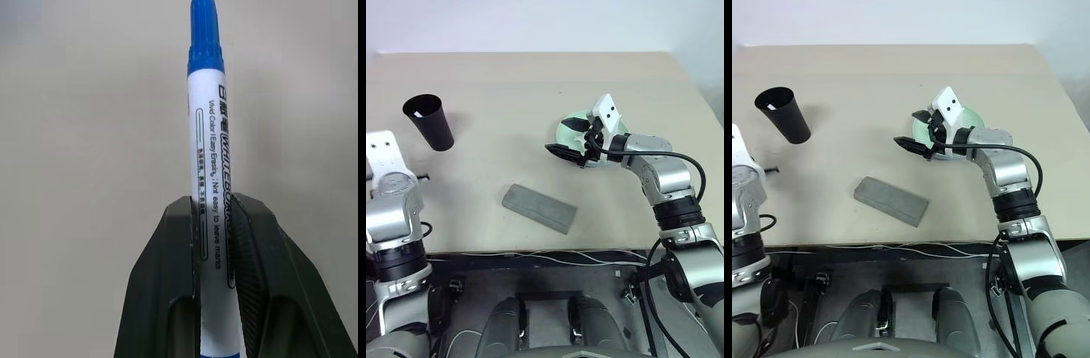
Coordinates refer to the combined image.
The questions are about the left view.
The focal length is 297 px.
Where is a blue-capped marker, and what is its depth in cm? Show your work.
Position in the image: (208, 147)
Endpoints: (190, 178), (230, 176)
Apparent size = sqrt((230 - 190)**2 + (178 - 176)**2) = 40 px
True size ~ 1.2 cm
Distance = focal length * true size / apparent size = 297 * 1.2 / 40 = 8.9 cm
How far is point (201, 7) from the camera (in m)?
0.102
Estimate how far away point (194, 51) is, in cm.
9.8
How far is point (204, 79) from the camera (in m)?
0.094
